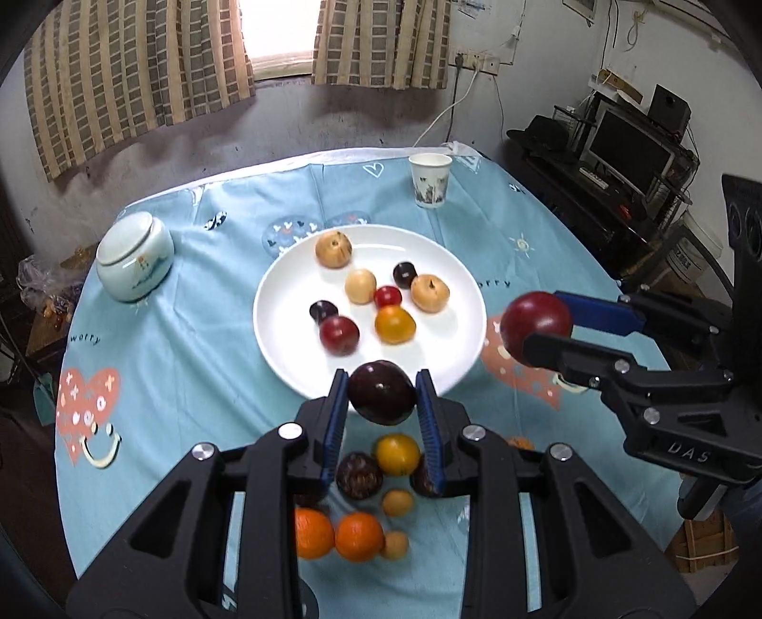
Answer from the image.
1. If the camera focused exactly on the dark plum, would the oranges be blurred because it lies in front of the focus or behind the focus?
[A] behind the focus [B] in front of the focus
A
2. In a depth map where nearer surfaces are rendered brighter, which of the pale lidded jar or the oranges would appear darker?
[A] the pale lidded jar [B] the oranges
A
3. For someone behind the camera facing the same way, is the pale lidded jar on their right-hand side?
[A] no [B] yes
A
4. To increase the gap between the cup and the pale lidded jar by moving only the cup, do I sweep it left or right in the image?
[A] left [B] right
B
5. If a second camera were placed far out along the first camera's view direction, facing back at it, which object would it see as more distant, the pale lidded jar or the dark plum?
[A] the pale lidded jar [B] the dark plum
B
